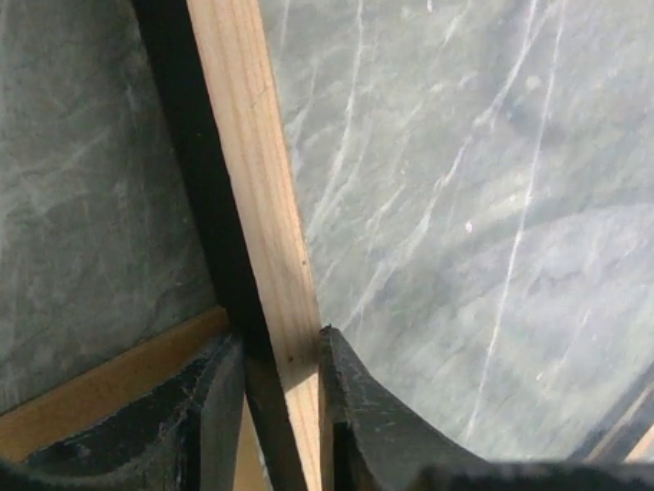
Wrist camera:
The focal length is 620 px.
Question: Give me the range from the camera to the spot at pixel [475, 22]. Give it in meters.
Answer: Roughly 0.188 m.

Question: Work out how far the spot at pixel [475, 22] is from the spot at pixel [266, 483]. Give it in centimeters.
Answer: Roughly 15.0 cm.

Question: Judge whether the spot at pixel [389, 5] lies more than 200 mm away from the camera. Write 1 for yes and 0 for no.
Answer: 0

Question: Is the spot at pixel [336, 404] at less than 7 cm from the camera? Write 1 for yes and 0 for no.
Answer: 0

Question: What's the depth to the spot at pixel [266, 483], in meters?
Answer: Roughly 0.179 m.

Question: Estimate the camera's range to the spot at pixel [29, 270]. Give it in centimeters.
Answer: Roughly 11.7 cm.

